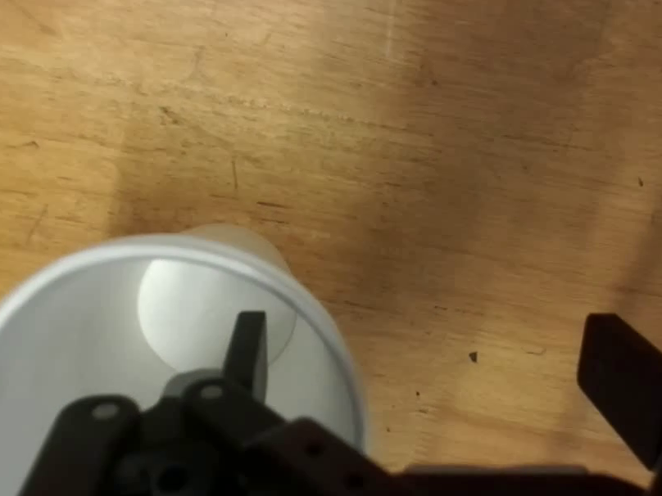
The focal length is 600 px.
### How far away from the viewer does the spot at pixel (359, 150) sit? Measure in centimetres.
23.2

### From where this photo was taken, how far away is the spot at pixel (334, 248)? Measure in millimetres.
239

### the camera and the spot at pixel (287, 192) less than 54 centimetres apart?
yes

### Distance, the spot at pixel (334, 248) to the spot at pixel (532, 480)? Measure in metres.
0.152

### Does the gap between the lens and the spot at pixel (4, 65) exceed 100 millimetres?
yes

